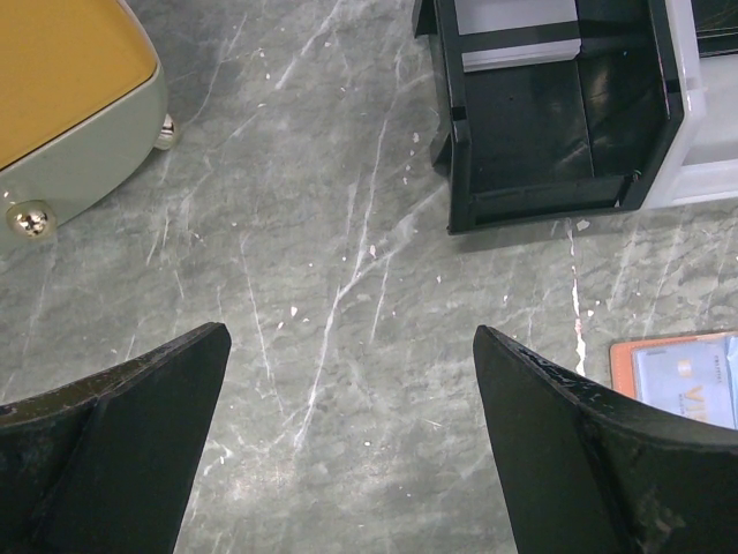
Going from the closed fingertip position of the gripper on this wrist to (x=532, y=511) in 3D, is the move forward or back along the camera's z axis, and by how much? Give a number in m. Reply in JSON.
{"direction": "back", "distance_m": 0.052}

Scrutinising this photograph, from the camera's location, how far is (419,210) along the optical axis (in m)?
0.308

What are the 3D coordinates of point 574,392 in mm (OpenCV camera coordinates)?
(41, 22, 89)

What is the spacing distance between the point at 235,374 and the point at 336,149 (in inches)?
6.61

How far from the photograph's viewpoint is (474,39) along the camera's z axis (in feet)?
0.985

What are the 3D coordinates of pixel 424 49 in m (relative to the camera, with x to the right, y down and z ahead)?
(0.040, -0.160, 0.311)

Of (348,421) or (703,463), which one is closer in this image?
(703,463)

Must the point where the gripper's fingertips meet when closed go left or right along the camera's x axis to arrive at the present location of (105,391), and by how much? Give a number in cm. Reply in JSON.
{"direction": "left", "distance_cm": 5.1}

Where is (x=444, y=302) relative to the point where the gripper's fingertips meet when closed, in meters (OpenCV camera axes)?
(0.051, -0.003, 0.157)

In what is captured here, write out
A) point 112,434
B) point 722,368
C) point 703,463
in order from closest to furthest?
point 703,463 → point 112,434 → point 722,368

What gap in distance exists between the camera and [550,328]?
1.003 ft

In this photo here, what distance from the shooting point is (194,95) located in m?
0.311

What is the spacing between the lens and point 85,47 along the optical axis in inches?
7.02

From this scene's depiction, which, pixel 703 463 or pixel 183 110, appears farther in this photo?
pixel 183 110

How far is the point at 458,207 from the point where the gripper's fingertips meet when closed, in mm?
146

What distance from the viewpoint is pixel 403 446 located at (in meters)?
0.304

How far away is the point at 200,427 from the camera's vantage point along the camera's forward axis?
12.5cm

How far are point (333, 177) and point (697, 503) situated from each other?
280mm

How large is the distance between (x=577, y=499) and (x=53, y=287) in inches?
13.53

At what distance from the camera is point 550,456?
0.089 meters

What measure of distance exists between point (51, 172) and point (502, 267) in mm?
271

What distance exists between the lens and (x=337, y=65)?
311 millimetres

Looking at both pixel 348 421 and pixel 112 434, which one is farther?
pixel 348 421

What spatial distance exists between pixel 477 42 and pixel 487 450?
0.275 metres

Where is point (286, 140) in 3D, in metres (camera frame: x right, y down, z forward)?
(-0.056, -0.096, 0.310)

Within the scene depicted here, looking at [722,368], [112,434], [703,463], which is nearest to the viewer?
[703,463]
